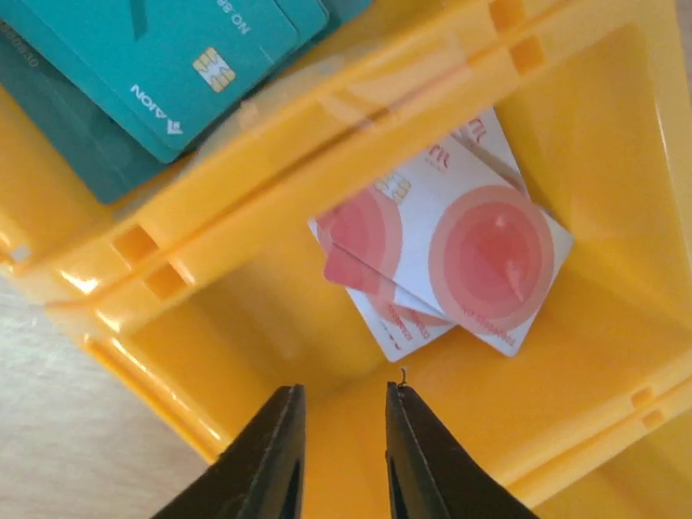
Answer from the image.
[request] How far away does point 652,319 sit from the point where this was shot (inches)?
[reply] 5.4 in.
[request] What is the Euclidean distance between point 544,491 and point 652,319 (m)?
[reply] 0.066 m.
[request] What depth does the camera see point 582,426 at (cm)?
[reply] 13.1 cm.
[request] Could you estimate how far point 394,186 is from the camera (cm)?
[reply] 14.5 cm.
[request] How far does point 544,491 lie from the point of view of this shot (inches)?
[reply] 5.3 in.
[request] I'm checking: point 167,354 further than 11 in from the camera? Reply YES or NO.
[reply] NO.
